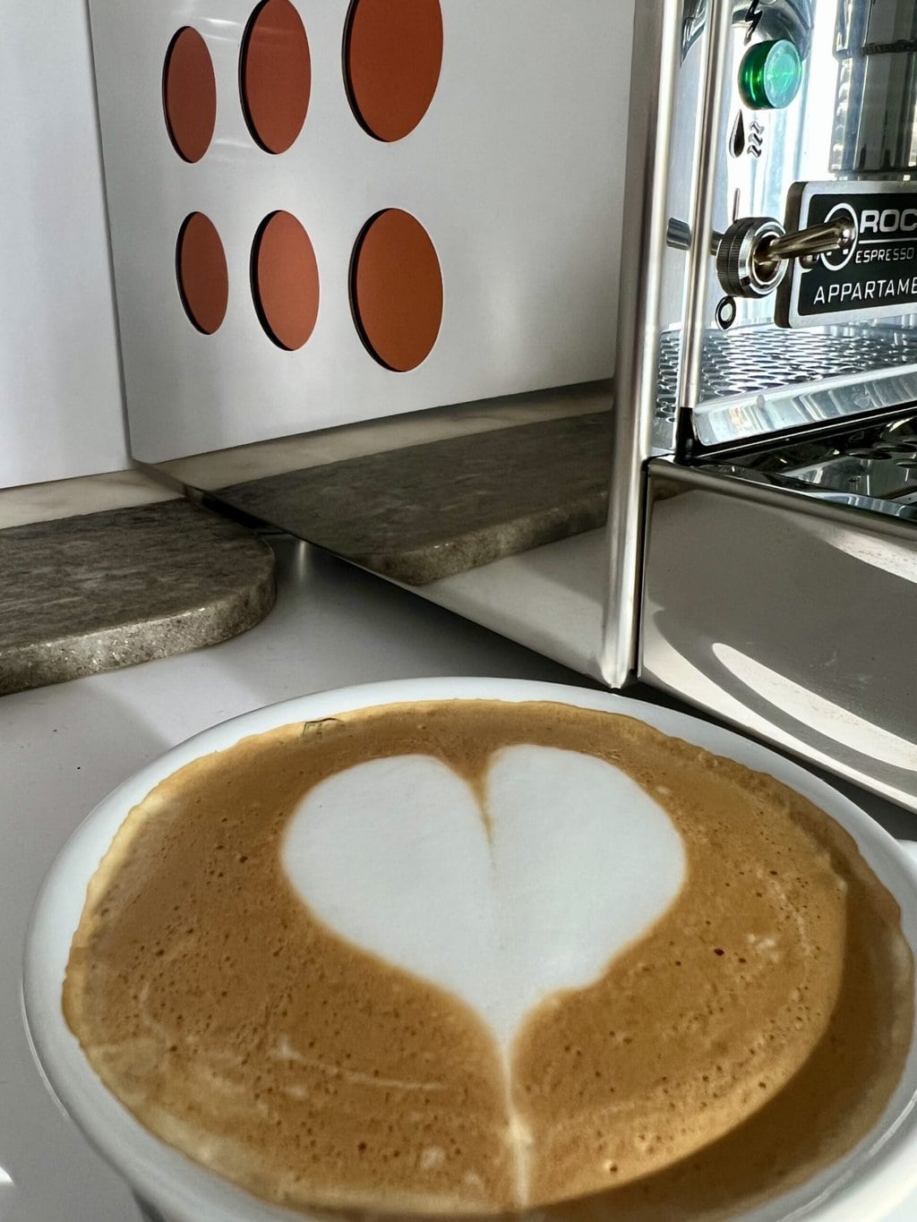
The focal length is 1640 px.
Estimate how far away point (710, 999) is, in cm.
28.6
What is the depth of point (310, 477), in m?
0.519
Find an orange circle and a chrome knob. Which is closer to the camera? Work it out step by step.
Orange circle: at (397, 290), depth: about 46.1 cm
Chrome knob: at (772, 252), depth: about 37.7 cm
Compare the depths: 37.7 < 46.1
Closer: chrome knob
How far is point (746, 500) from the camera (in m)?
0.378
